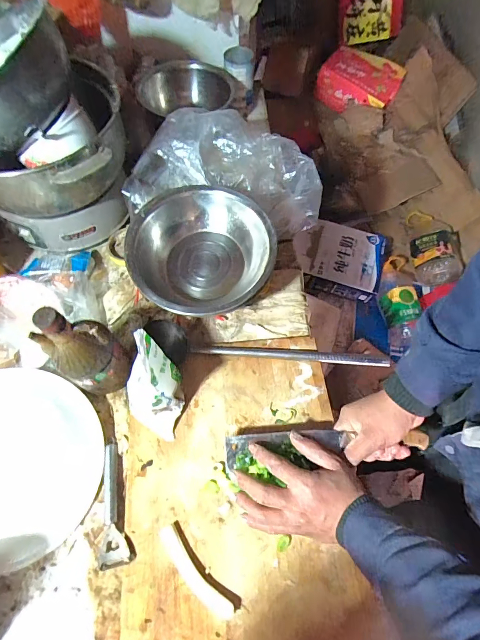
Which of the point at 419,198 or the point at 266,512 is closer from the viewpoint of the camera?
the point at 266,512

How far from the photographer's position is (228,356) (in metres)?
0.591

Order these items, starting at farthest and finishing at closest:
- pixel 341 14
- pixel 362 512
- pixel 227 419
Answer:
pixel 341 14 → pixel 227 419 → pixel 362 512

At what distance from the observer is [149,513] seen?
0.480m

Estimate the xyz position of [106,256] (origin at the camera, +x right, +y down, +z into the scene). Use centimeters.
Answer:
(-26.8, -12.7, 68.9)

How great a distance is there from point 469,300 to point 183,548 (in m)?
0.480

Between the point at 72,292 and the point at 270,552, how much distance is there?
1.708 feet

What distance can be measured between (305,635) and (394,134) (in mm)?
1800

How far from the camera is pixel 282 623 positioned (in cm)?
43.0

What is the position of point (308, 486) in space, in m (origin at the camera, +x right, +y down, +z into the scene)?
(0.086, 0.210, 0.433)

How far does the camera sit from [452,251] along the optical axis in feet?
4.311

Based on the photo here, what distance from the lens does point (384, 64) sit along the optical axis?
157.0 centimetres

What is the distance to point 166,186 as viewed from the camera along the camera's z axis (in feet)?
2.171

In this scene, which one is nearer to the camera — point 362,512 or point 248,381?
point 362,512

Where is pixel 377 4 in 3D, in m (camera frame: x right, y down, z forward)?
(0.688, -1.580, 1.715)

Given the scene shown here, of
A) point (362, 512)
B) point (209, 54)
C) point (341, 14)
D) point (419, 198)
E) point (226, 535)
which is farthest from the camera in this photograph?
point (341, 14)

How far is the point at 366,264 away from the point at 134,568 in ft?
4.083

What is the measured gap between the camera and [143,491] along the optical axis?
493 mm

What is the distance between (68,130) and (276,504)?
62.9 cm

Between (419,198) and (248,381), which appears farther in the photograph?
(419,198)

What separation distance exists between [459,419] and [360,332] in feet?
3.040

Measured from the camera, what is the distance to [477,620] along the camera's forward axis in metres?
0.284

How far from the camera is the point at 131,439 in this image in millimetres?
524
